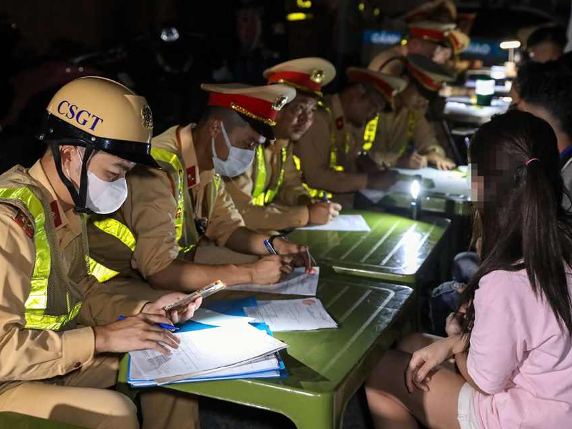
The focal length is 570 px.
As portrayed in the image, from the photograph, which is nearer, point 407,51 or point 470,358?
point 470,358

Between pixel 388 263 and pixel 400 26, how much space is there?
6.93 meters

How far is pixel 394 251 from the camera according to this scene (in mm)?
2391

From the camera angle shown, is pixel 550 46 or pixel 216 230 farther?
pixel 550 46

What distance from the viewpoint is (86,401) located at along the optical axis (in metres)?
1.47

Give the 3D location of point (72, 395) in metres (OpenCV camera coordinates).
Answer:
(-0.55, 0.46, 1.48)

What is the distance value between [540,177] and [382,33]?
8019 mm

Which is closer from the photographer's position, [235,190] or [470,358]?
[470,358]

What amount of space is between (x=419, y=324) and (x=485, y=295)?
1.00 meters

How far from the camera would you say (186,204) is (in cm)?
243

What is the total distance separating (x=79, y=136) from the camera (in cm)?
159

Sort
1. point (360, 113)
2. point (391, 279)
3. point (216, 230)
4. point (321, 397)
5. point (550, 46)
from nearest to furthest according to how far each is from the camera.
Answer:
point (321, 397) → point (391, 279) → point (216, 230) → point (360, 113) → point (550, 46)

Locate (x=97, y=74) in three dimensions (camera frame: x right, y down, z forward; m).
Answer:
(-1.48, -1.10, 4.54)

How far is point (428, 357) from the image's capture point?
66.0 inches

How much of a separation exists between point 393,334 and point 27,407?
106cm

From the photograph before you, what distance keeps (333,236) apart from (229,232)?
482 millimetres

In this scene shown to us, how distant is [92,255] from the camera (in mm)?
2248

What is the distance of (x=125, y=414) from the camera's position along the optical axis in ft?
4.84

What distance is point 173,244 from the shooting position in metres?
2.09

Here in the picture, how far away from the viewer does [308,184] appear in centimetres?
371

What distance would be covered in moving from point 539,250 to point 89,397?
117 cm

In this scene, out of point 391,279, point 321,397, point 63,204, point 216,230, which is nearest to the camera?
point 321,397

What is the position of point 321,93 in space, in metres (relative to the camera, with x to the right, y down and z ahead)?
(0.20, -0.67, 3.18)
